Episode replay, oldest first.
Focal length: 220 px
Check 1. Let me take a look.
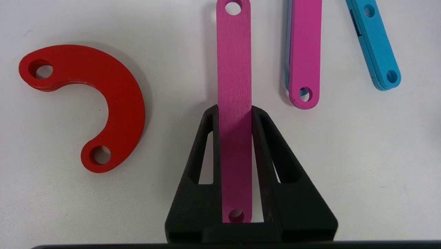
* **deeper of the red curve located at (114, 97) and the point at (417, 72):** point at (417, 72)
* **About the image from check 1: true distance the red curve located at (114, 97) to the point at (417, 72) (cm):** 22.6
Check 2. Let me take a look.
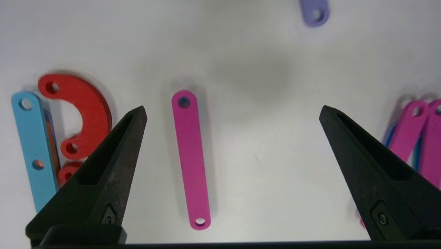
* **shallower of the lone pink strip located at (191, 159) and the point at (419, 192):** point at (419, 192)
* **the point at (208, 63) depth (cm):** 17.7
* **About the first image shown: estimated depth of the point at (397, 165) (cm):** 16.5
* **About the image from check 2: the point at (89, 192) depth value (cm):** 7.1
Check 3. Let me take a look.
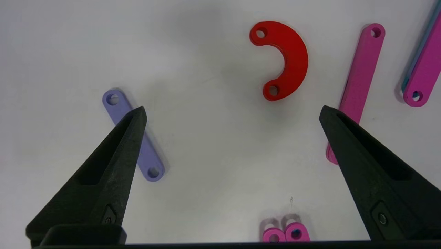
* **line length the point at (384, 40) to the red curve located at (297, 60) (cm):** 8.5
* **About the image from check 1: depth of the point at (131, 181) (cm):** 12.0
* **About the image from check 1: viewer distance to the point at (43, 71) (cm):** 11.5
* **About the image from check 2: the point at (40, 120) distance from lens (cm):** 17.1
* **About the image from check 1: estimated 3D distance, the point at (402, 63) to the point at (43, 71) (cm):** 24.7
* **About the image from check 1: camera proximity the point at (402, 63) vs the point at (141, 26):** point at (141, 26)
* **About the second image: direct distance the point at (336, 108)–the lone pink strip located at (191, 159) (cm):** 13.4
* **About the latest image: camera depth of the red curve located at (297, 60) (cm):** 19.6
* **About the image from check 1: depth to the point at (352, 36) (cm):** 16.5
